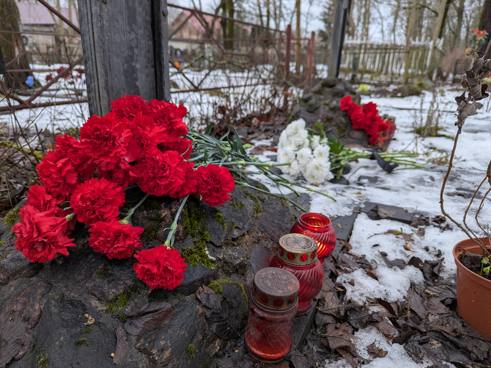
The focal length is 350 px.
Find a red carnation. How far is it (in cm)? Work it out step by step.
Position in the image: (41, 234)
Edge pixels: (19, 214), (67, 255)
Span in the image = √((67 − 19)² + (255 − 214)²) = 63 px
Physical span ≈ 7.4 cm
Distance from the camera = focal length × physical span ÷ span in the image = 350 × 7.4 ÷ 63 = 41.1 cm
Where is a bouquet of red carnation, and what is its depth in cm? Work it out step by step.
Position in the image: (105, 184)
Edge pixels: (16, 239), (198, 147)
Span in the image = √((198 − 16)² + (239 − 147)²) = 204 px
Physical span ≈ 26.5 cm
Distance from the camera = focal length × physical span ÷ span in the image = 350 × 26.5 ÷ 204 = 45.5 cm
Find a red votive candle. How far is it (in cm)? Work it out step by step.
Position in the image: (271, 315)
Edge pixels: (265, 362), (277, 268)
Span in the image = √((277 − 265)² + (362 − 268)²) = 95 px
Physical span ≈ 12.4 cm
Distance from the camera = focal length × physical span ÷ span in the image = 350 × 12.4 ÷ 95 = 45.7 cm
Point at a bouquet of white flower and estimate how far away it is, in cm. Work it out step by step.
Position in the image: (324, 154)
Edge pixels: (278, 150), (424, 166)
Span in the image = √((424 − 278)² + (166 − 150)²) = 147 px
Physical span ≈ 46.7 cm
Distance from the camera = focal length × physical span ÷ span in the image = 350 × 46.7 ÷ 147 = 111.2 cm
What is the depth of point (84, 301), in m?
0.454
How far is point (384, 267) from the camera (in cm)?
71.9
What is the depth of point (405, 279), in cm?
68.5
